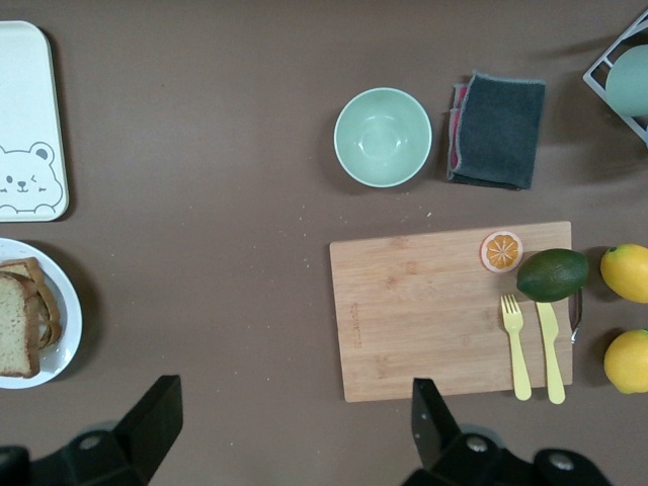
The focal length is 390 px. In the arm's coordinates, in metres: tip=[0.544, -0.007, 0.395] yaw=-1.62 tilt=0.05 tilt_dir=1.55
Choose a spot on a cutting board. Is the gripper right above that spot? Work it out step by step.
Cutting board: at (419, 311)
Spot straight below the gripper: (330, 255)
Error right in the picture ≈ 0.125 m
Error up in the picture ≈ -0.081 m
Picture right, in the arm's axes = (cos(yaw), sin(yaw)) = (cos(-1.62), sin(-1.62)) = (-0.049, -0.999)
Picture up, in the arm's axes = (-sin(yaw), cos(yaw)) = (0.999, -0.049)
Move = error right × picture right + error up × picture up = 0.125 × (-0.049, -0.999) + (-0.081) × (0.999, -0.049) = (-0.087, -0.121) m
Target = tip + move = (0.544, -0.007) + (-0.087, -0.121) = (0.457, -0.128) m
Length of the move = √((-0.087)² + (-0.121)²) = 0.149 m
Lined up (within 0.02 m)? 0.149 ≥ 0.02, so no
